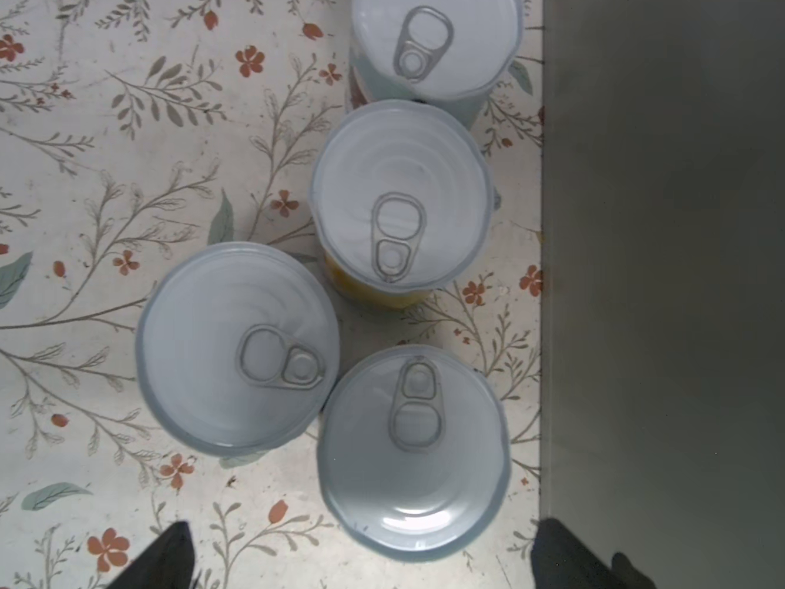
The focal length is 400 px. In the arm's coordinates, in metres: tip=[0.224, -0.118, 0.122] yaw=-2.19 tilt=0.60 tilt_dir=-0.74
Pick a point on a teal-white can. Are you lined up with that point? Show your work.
Teal-white can: pixel (435, 16)
Where the gripper would land if lowered vertically: (348, 484)
Gap right in the picture ≈ 0.037 m
Gap up in the picture ≈ 0.179 m
Picture right, in the arm's axes = (cos(yaw), sin(yaw)) = (cos(-2.19), sin(-2.19)) = (-0.580, -0.814)
Picture up, in the arm's axes = (-sin(yaw), cos(yaw)) = (0.814, -0.580)
Move = gap right * picture right + gap up * picture up = 0.037 * (-0.580, -0.814) + 0.179 * (0.814, -0.580) = (0.124, -0.134) m
Target = tip + move = (0.224, -0.118) + (0.124, -0.134) = (0.348, -0.252) m
Length of the move = sqrt(0.124^2 + (-0.134)^2) = 0.183 m
Lined up (within 0.02 m)? 0.183 >= 0.02, so no
